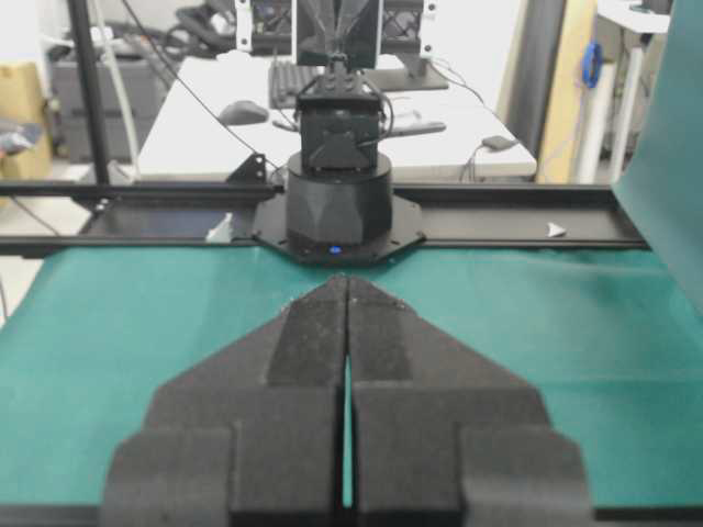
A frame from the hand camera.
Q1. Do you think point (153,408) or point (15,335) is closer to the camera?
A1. point (153,408)

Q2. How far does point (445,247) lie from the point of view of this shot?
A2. 826 mm

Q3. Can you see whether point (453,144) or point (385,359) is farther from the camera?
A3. point (453,144)

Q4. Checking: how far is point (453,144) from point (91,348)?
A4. 807 mm

